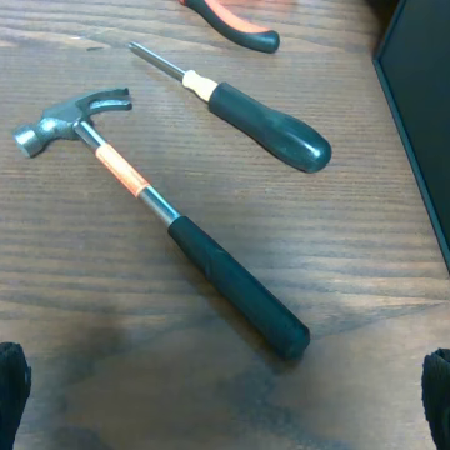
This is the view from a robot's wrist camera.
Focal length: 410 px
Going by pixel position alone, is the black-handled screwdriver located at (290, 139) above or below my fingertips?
above
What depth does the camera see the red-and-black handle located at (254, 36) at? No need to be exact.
26 cm
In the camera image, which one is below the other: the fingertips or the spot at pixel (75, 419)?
the spot at pixel (75, 419)
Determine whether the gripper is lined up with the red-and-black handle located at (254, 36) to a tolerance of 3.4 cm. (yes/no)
no
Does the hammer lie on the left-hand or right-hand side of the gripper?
left
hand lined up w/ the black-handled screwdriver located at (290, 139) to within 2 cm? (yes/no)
no
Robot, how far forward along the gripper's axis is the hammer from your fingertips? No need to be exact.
15 cm
